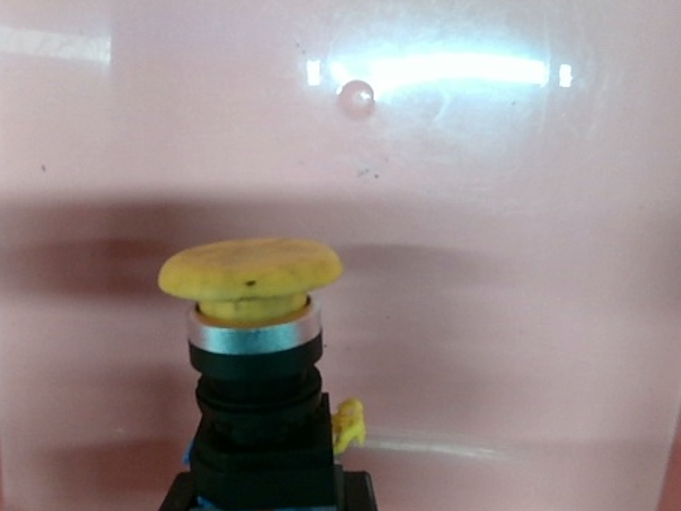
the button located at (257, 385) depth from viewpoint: 11.8 cm
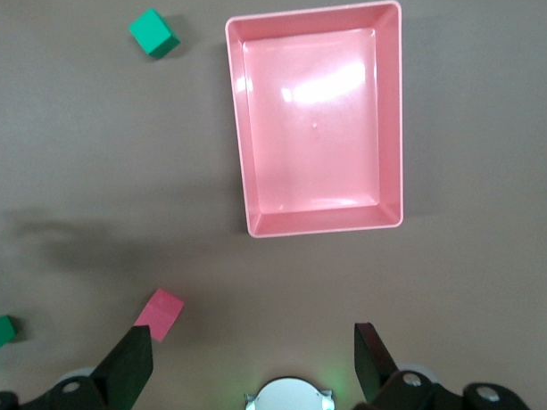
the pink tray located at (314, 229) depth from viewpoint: 55.0 cm
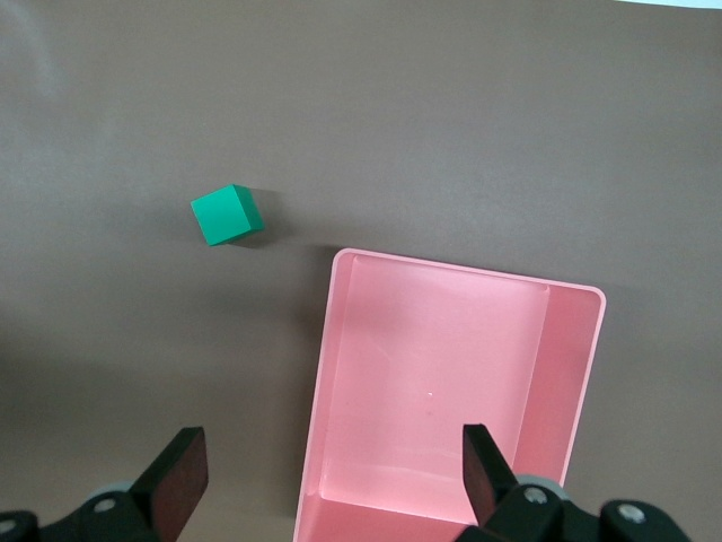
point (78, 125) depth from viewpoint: 48.0 cm
